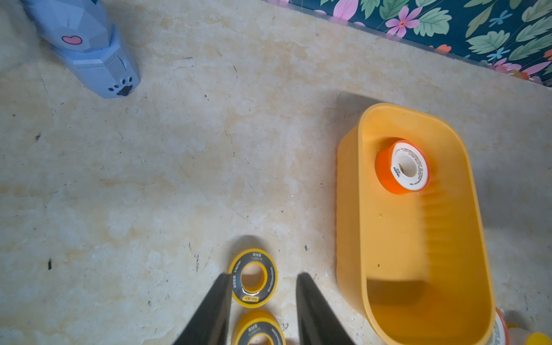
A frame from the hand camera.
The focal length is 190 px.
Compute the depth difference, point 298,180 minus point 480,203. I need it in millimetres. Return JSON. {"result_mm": -61}
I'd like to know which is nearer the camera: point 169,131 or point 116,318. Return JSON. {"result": "point 116,318"}
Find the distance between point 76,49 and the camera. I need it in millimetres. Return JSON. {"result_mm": 175}
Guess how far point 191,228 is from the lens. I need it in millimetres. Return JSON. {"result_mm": 219}
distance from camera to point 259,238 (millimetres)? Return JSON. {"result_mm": 233}
